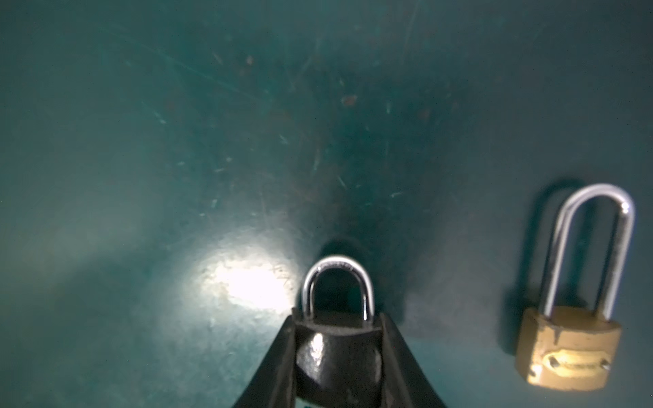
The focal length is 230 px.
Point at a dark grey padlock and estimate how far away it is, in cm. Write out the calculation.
Position in the image: (338, 360)
Endpoints: (296, 331), (382, 330)
Span in the image = sqrt((382 - 296)**2 + (331 - 330)**2) = 86 px
True span ~ 3.0 cm
Depth = focal length * true span / span in the image = 230 * 3.0 / 86 = 8.0 cm
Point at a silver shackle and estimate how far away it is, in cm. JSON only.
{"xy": [597, 190], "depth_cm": 7.7}
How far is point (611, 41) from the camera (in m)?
0.07
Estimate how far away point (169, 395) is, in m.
0.11
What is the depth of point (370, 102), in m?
0.08
